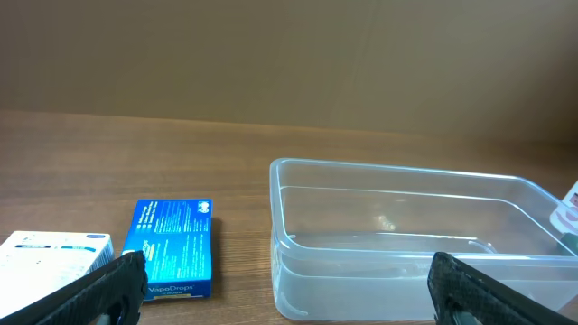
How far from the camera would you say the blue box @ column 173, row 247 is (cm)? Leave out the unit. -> 27.1
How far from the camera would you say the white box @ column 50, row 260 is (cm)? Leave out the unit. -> 23.0
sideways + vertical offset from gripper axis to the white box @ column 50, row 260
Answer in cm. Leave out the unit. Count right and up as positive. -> (-19.0, -9.9)
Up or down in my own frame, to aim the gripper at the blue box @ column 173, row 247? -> down
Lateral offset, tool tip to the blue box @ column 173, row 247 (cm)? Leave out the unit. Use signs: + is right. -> -10.7
